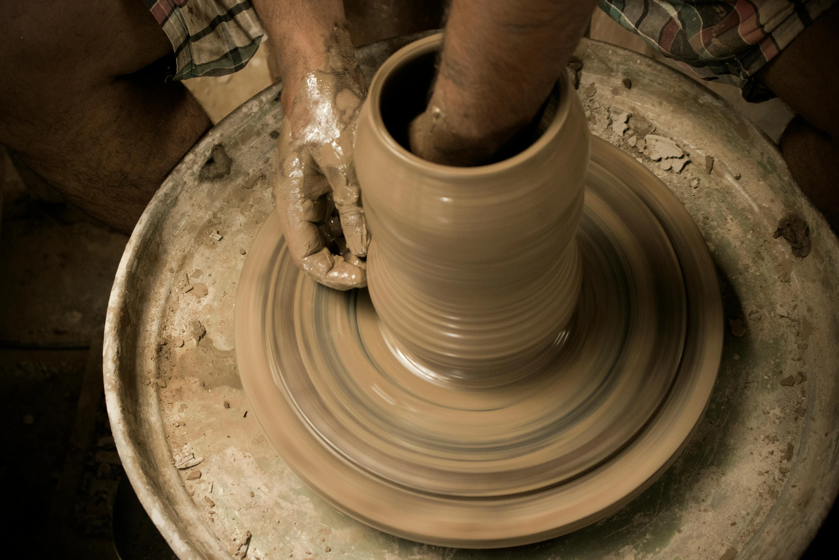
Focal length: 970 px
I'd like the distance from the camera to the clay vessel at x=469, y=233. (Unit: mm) 602 mm
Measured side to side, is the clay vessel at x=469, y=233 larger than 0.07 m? Yes
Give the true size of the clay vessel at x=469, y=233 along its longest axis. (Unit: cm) 23.0 cm
